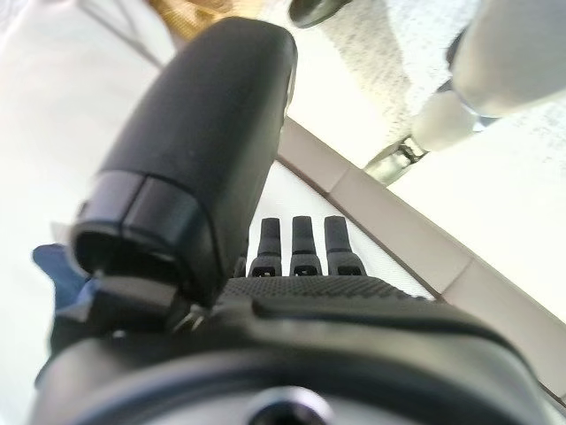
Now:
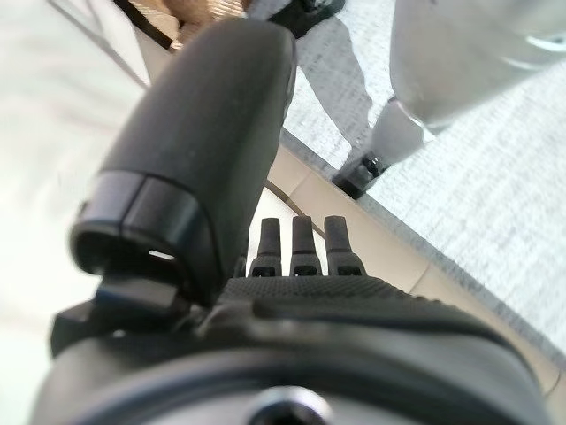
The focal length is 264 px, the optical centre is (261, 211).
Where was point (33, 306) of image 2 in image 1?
hidden
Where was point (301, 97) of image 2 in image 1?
[333, 82]
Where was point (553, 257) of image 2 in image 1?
out of view
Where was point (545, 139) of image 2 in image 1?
out of view
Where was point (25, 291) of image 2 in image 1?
hidden
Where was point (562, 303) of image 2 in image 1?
out of view
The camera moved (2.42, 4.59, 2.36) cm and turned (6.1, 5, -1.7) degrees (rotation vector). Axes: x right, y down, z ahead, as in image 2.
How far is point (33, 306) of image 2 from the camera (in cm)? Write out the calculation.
Match in image 1: hidden, so can't triangulate
Depth by eye ~ 31.3 cm
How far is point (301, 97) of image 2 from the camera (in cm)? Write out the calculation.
Match in image 1: (333, 82)
Lens distortion: small
Without the rotation = (333, 82) rotated by (-6.1, -5, 1.7) degrees = (309, 119)
Shift in y = 119 - 97 = 22 px
Pixels from centre = 119 - 211 = -92 px
Depth = (focal length * move down - pixels from centre * move ahead) / shift = (264 * 4.59 - (-92) * 2.36) / 22 = (1211.76 - (-217.12)) / 22 = 1428.88 / 22 = 64.9 cm
